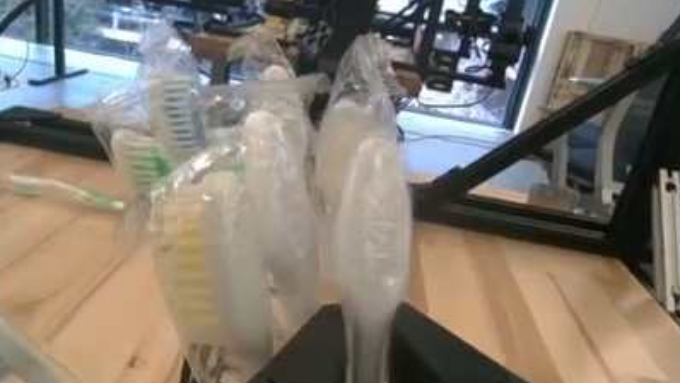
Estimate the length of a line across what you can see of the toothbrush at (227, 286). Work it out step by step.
Real size ≈ 2.0 cm
Endpoints: (168, 301), (264, 277)
Size in the image = √((264 - 168)² + (301 - 277)²) = 99 px
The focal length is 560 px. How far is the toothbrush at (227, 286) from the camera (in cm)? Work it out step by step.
Distance from the camera = focal length × real size / size in the image = 560 × 2.0 / 99 = 11.3 cm
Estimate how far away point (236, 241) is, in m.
0.105
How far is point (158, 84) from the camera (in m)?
0.161
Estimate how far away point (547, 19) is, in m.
4.103
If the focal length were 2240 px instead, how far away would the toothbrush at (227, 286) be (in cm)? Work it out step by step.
Distance from the camera = focal length × real size / size in the image = 2240 × 2.0 / 99 = 45.3 cm
